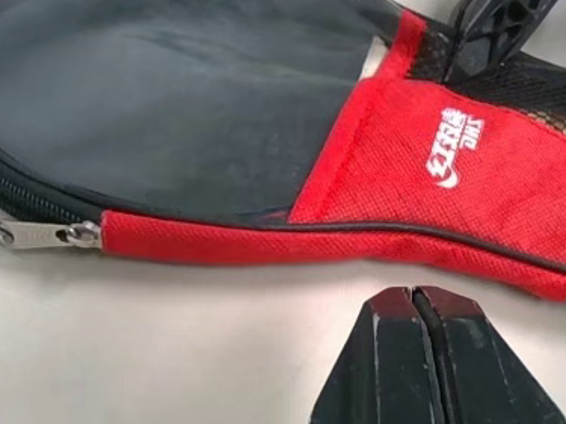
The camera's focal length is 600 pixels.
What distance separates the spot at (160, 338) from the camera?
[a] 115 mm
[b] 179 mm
[b]
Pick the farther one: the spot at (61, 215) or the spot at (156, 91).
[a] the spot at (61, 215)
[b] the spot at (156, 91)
[b]
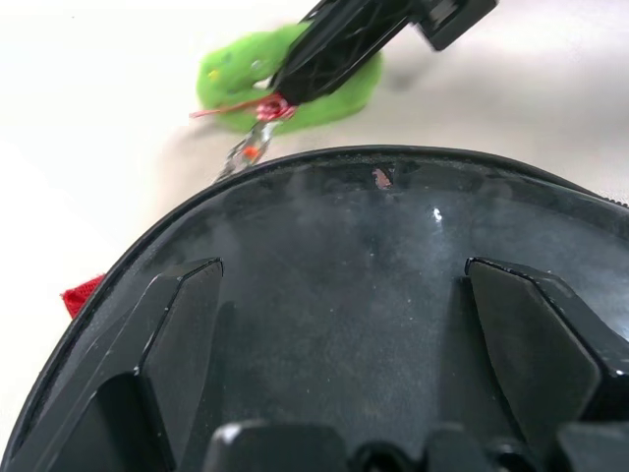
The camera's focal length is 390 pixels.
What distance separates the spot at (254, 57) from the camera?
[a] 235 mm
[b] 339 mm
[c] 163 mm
[c]
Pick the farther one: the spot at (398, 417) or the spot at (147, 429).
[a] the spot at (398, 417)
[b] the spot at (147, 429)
[a]
